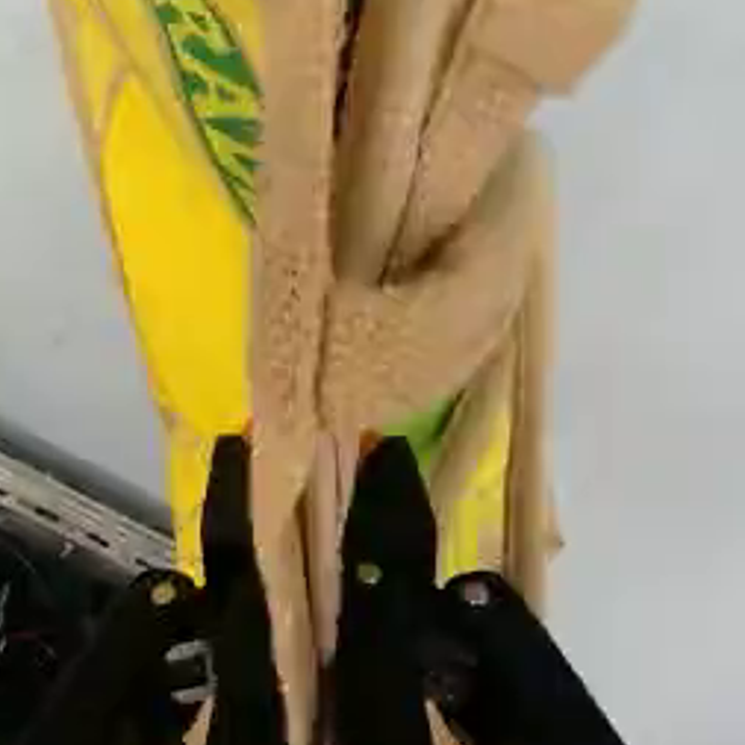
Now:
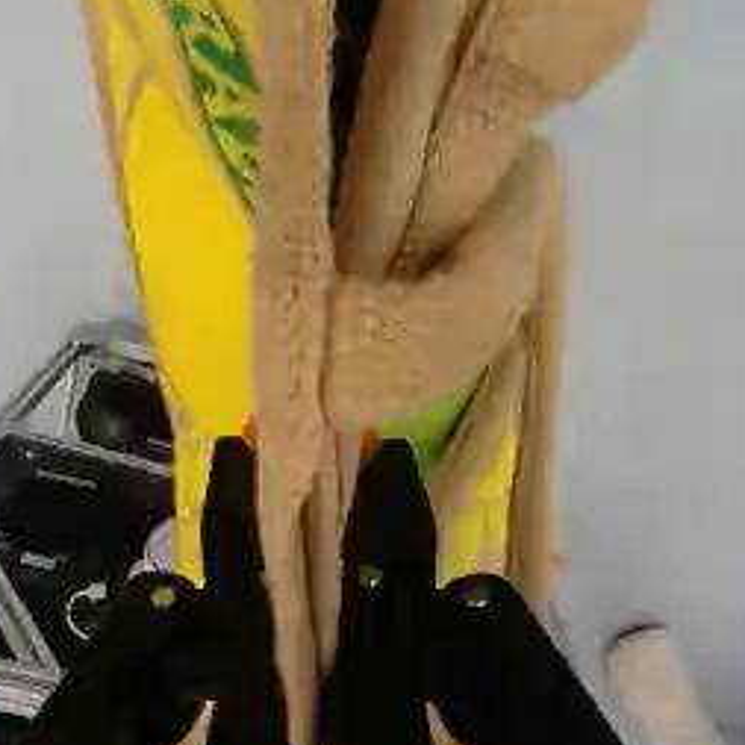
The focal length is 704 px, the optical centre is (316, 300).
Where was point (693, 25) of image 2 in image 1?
[737, 208]
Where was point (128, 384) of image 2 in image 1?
out of view
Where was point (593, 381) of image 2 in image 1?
hidden
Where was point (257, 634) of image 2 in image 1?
on the gripper
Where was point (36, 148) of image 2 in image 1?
out of view
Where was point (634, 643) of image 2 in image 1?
out of view
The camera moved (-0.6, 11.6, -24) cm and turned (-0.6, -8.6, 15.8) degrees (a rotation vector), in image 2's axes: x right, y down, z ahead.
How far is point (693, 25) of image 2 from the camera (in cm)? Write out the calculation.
Match in image 1: (737, 208)
Lens distortion: small
With the camera's turn undone = (737, 208) rotated by (0.6, 8.6, -15.8) degrees = (847, 51)
Shift in x = 847 − 693 = 154 px
Pixels from centre = 847 − 316 = 531 px
Depth = (focal length × move right − pixels from centre × move ahead) / shift = (704 × (-0.6) − 531 × (-24)) / 154 = (-422.4 − (-12744)) / 154 = 12321.6 / 154 = 80.0 cm
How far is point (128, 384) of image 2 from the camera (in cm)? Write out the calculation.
Match in image 1: out of view, so can't triangulate
Depth by eye ≈ 85.9 cm
